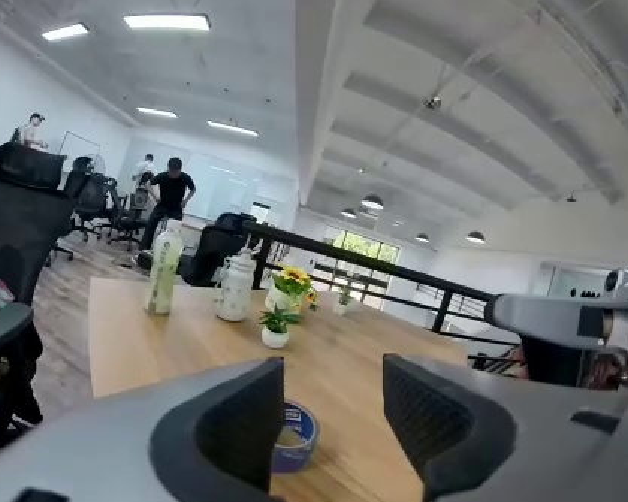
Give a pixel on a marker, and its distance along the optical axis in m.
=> I'd need a view that shows the marker, and this one doesn't.
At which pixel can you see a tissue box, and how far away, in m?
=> I don't see a tissue box.
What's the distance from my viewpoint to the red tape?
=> I can't spot any red tape.
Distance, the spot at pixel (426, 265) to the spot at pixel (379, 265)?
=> 5.30 meters.
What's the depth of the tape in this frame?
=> 0.26 meters.
